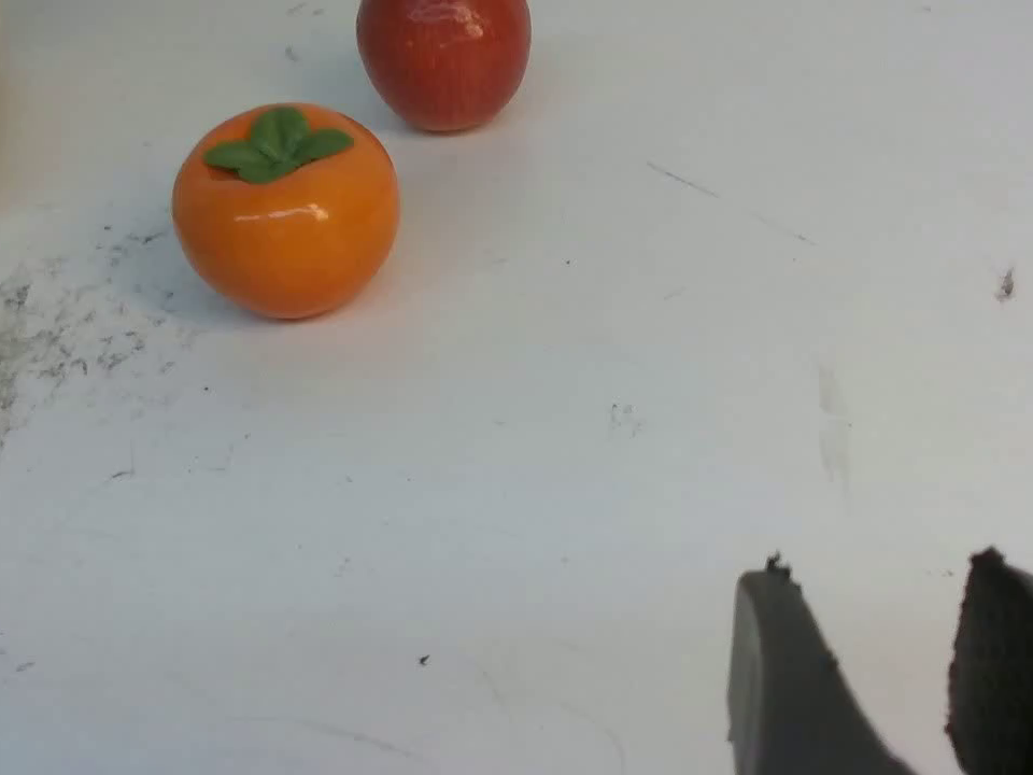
Q1. Width of the orange persimmon please. Report lengths in millimetres. Roughly is fine.
A1. 79 millimetres

Q2. Depth of the orange persimmon from the viewer? Report lengths in millimetres. Roughly is fine.
A2. 331 millimetres

